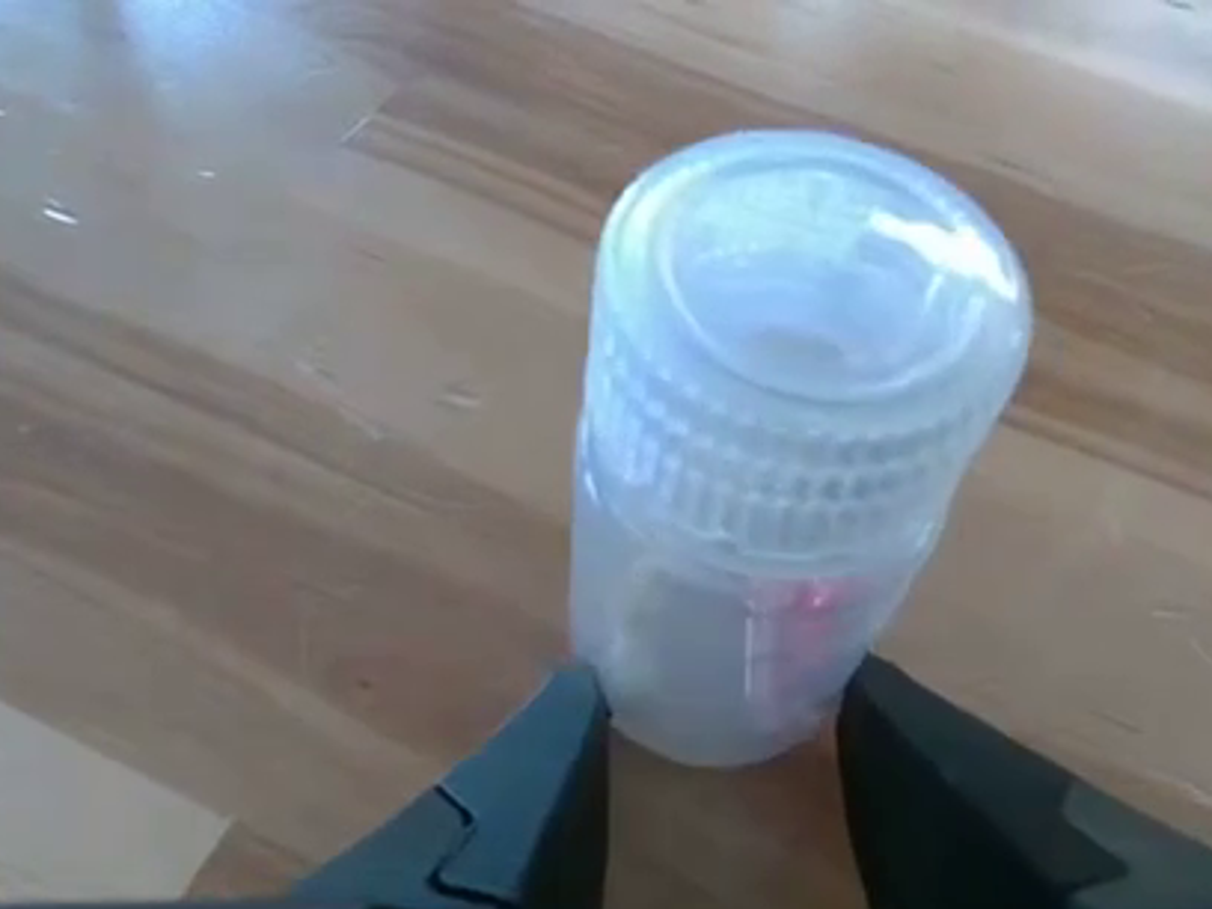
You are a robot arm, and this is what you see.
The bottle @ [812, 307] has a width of 3.1 centimeters.
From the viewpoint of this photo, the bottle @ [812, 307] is 7.1 centimeters away.
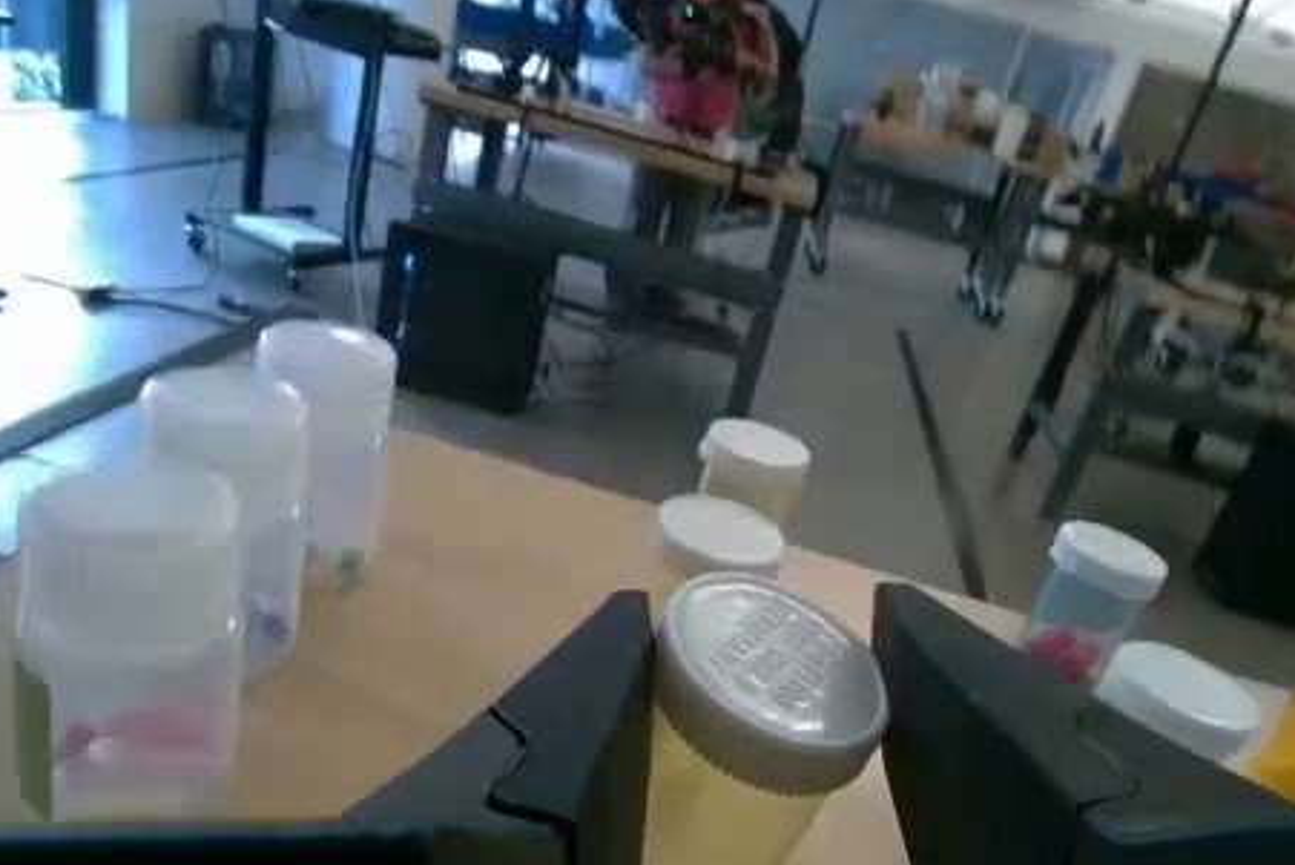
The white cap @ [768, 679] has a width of 2.5 centimeters.
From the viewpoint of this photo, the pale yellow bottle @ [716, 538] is 18.4 centimeters away.
